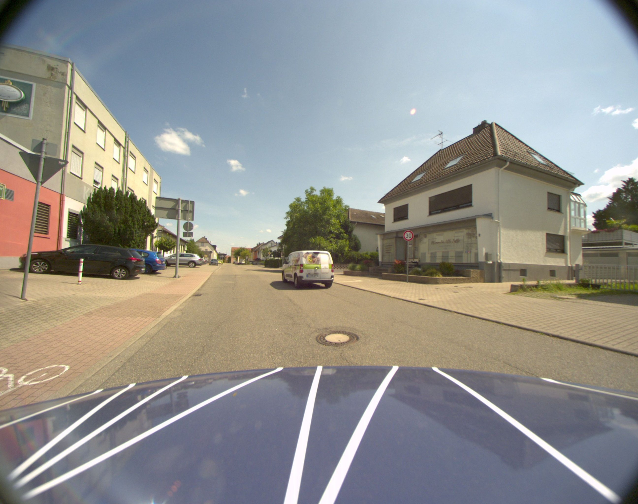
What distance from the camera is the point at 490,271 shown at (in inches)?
523

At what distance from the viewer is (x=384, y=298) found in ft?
28.3

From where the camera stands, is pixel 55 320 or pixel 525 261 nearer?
pixel 55 320

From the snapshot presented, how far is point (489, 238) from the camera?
43.8 feet

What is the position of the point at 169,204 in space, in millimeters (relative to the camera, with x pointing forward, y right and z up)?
(13289, -8944, 2984)

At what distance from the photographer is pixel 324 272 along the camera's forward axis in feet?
34.1

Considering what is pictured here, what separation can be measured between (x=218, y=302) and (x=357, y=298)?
520 centimetres

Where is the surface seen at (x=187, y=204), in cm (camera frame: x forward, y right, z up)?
(1371, -814, 305)

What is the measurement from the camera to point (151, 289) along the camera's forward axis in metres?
9.74

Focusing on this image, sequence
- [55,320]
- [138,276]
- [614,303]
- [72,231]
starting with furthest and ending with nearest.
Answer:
[72,231] → [138,276] → [614,303] → [55,320]

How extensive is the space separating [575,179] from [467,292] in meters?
16.4

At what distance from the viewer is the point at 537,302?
731cm

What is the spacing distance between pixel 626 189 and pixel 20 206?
9158cm

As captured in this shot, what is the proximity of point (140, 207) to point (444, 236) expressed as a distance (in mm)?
20962

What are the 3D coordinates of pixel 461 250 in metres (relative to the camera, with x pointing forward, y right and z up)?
(14.63, 9.24, 0.29)

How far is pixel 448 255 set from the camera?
15540 mm

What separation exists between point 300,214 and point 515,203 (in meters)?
18.1

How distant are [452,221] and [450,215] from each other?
0.44 metres

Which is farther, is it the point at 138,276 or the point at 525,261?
the point at 525,261

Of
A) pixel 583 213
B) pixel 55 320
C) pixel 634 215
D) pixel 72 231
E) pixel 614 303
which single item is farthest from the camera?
pixel 634 215

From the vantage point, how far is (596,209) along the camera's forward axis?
5405 centimetres

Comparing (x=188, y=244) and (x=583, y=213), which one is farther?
(x=188, y=244)

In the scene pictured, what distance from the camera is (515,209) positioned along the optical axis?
46.5 feet
